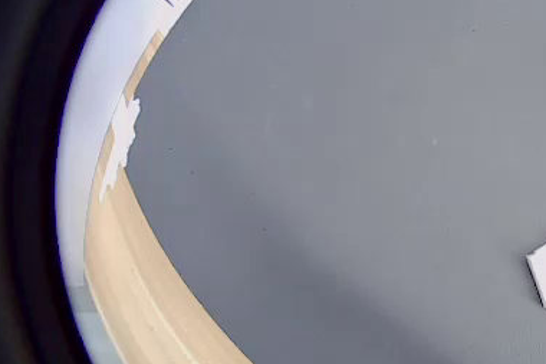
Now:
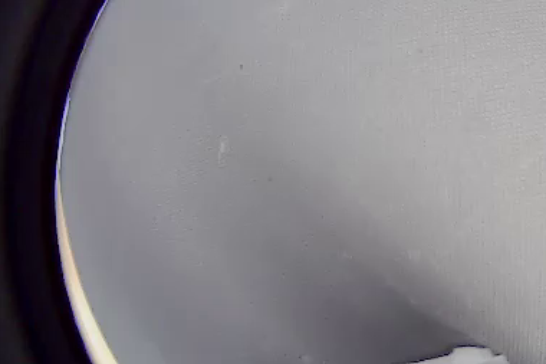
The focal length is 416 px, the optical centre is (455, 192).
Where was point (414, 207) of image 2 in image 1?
[538, 168]
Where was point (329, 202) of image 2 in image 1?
[500, 167]
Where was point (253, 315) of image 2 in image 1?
[452, 231]
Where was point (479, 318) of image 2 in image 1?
out of view
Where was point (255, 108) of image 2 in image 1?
[455, 125]
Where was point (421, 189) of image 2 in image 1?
[540, 160]
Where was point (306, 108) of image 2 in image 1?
[485, 126]
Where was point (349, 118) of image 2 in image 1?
[507, 131]
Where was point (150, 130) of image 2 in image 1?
[360, 132]
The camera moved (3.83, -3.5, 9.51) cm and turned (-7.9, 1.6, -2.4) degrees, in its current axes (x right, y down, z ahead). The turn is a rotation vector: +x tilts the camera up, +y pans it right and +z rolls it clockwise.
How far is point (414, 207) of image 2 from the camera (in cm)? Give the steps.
Match in image 1: (538, 168)
Lens distortion: small
With the camera's turn undone = (538, 168) rotated by (7.9, -1.6, 2.4) degrees = (529, 113)
Disparity in x = 529 − 414 = 115 px
Pixels from centre = 529 − 455 = 74 px
Depth = (focal length × move right − pixels from centre × move ahead) / disparity = (416 × 3.83 − 74 × 9.51) / 115 = (1593.28 − 703.74) / 115 = 889.54 / 115 = 7.7 cm
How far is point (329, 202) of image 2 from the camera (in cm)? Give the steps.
Match in image 1: (500, 167)
Lens distortion: too large to triangulate
Depth ≈ 7.4 cm
